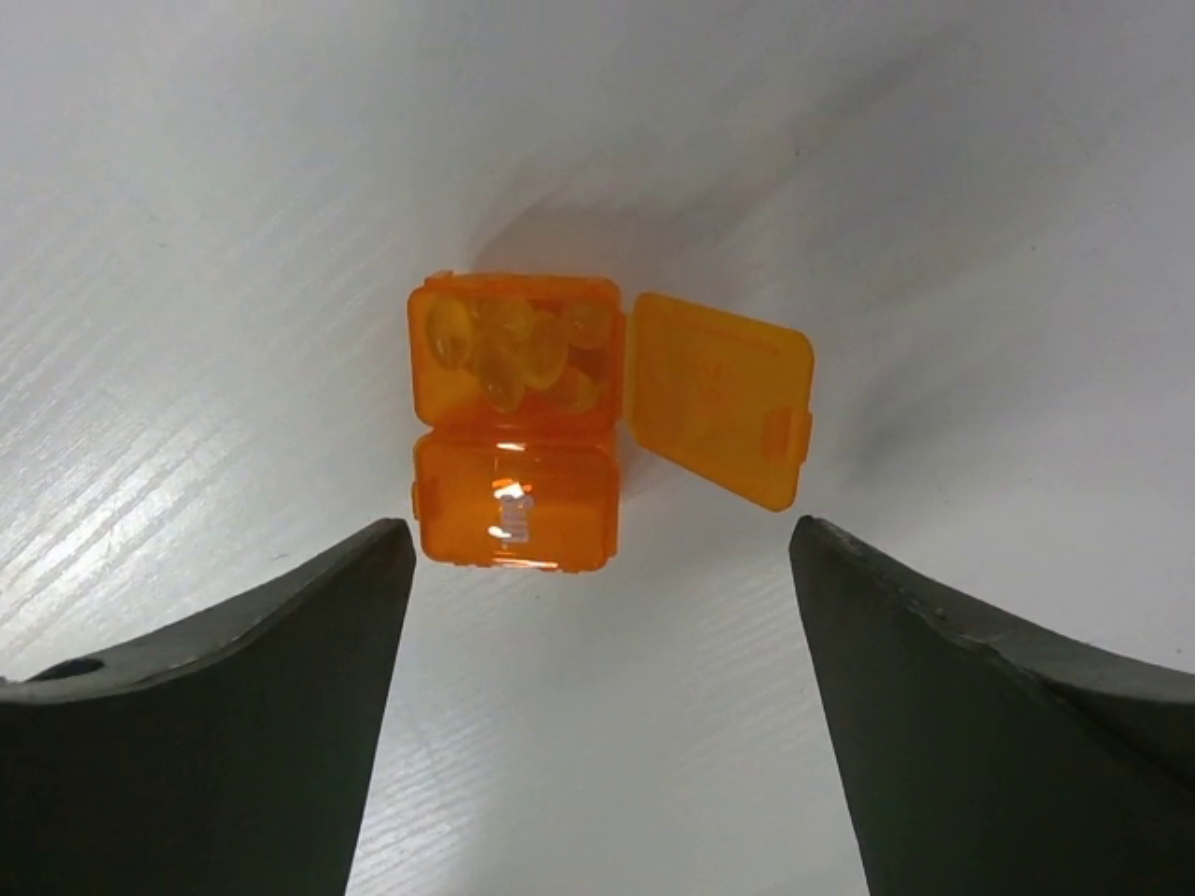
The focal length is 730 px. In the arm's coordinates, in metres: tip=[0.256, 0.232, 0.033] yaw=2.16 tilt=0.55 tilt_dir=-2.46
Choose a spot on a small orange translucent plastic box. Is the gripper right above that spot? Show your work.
Small orange translucent plastic box: at (529, 364)
Going straight down, the gripper lands at: (600, 534)
Gap right in the picture ≈ -0.013 m
Gap up in the picture ≈ 0.035 m
Picture right, in the arm's axes = (cos(yaw), sin(yaw)) = (cos(2.16), sin(2.16)) = (-0.556, 0.831)
Picture up, in the arm's axes = (-sin(yaw), cos(yaw)) = (-0.831, -0.556)
Move = gap right * picture right + gap up * picture up = -0.013 * (-0.556, 0.831) + 0.035 * (-0.831, -0.556) = (-0.022, -0.030) m
Goal = tip + move = (0.256, 0.232) + (-0.022, -0.030) = (0.234, 0.202) m
Length of the move = sqrt((-0.022)^2 + (-0.030)^2) = 0.037 m
Lined up (within 0.02 m)? 0.037 >= 0.02, so no
